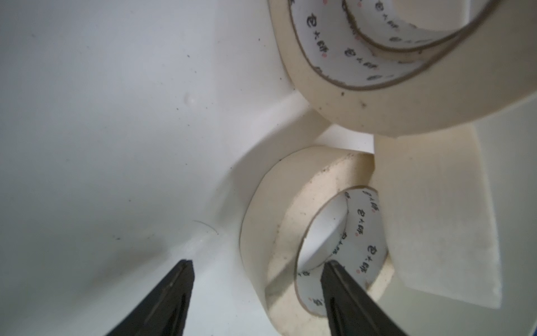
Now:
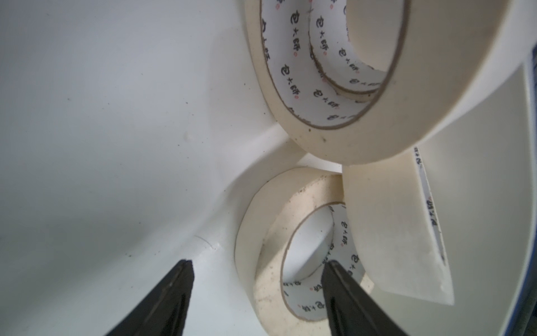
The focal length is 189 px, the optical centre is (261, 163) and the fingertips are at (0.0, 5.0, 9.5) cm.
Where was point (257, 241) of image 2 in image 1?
[269, 228]
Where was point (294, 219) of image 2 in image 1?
[314, 203]
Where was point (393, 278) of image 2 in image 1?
[429, 275]
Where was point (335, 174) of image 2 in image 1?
[363, 153]
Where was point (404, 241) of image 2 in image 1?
[454, 233]
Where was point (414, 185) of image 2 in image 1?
[476, 166]
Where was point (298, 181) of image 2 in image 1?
[319, 160]
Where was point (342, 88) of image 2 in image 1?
[381, 47]
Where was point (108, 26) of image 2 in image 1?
out of view
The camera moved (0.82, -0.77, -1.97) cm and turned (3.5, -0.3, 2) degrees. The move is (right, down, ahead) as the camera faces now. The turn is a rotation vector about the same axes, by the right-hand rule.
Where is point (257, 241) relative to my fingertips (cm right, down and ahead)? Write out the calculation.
Match in image 1: (269, 228)
Lens distortion: small
Without the rotation = (269, 228) rotated by (-3.5, 0.3, -2) degrees = (273, 241)
Disparity in x = 273 - 257 = 16 px
Pixels from centre = 273 - 261 = 12 px
Depth = (focal length * move right - pixels from centre * move ahead) / disparity = (189 * 0.82 - 12 * (-1.97)) / 16 = (154.98 - (-23.64)) / 16 = 178.62 / 16 = 11.2 cm
Right of the camera ~ -0.3 cm
Down from the camera ~ 4.4 cm
From the fingertips = (right, down, depth) - fingertips = (-0.3, 4.4, 11.2) - (0.0, 5.0, 9.5) = (-0.3, -0.6, 1.7) cm
Between the fingers? no
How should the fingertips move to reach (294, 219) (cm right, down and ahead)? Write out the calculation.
Match in image 1: (314, 203)
Lens distortion: small
Without the rotation = (314, 203) rotated by (-3.5, 0.3, -2) degrees = (317, 213)
Disparity in x = 317 - 294 = 23 px
Pixels from centre = 317 - 261 = 56 px
Depth = (focal length * move right - pixels from centre * move ahead) / disparity = (189 * 0.82 - 56 * (-1.97)) / 23 = (154.98 - (-110.32)) / 23 = 265.3 / 23 = 11.5 cm
Right of the camera ~ 2.0 cm
Down from the camera ~ 3.2 cm
From the fingertips = (right, down, depth) - fingertips = (2.0, 3.2, 11.5) - (0.0, 5.0, 9.5) = (2.0, -1.8, 2.0) cm
Between the fingers? no
